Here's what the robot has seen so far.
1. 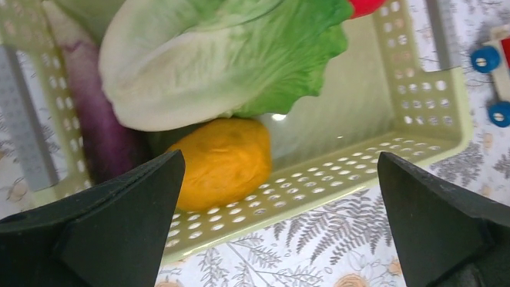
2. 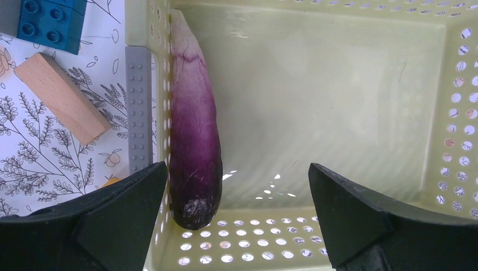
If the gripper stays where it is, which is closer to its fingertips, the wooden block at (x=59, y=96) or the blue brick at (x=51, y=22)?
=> The wooden block.
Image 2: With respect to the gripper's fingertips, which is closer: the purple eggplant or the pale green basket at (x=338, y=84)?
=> The purple eggplant.
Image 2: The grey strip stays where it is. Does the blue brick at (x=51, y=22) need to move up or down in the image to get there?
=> Down.
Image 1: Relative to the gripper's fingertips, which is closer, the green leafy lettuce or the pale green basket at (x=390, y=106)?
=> The green leafy lettuce.
